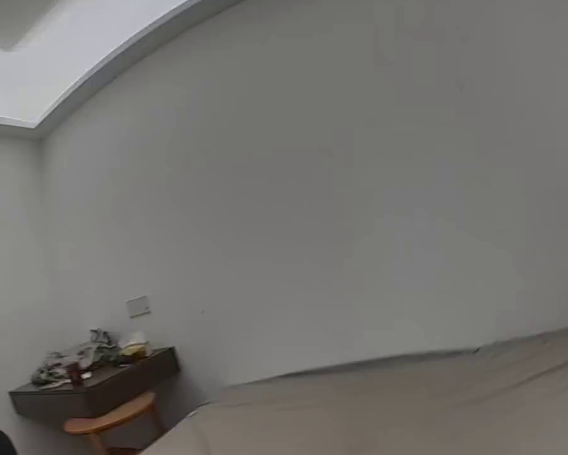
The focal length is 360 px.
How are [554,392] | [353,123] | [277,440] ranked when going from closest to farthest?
[554,392] → [277,440] → [353,123]

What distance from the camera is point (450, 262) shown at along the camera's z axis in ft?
4.251

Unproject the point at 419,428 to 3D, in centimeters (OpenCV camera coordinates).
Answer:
(35.3, 53.8, 81.7)

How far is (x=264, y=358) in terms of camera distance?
1597 mm

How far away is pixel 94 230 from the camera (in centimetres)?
203.7

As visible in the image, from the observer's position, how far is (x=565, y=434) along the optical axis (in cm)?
52.8

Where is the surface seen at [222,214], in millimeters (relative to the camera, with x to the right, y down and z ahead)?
(-287, -64, 1682)

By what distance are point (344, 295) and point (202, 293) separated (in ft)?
2.321

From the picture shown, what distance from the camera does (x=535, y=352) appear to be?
1003 mm

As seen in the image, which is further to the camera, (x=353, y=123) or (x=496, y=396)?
(x=353, y=123)

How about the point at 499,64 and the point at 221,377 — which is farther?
the point at 221,377

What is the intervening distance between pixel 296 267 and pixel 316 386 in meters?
0.512

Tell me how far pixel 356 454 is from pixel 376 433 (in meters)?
0.107

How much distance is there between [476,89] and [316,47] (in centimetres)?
71.2

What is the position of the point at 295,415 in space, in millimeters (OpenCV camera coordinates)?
(22, 658, 1157)

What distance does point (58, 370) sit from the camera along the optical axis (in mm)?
1618

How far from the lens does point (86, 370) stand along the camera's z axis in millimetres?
1637

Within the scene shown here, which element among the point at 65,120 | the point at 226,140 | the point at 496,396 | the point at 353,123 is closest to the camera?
the point at 496,396

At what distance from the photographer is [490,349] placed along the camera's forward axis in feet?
3.914

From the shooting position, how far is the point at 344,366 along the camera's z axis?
1451mm

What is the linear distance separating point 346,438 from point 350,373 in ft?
1.808

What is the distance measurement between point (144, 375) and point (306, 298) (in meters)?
0.879

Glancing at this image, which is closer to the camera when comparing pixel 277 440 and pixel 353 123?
pixel 277 440
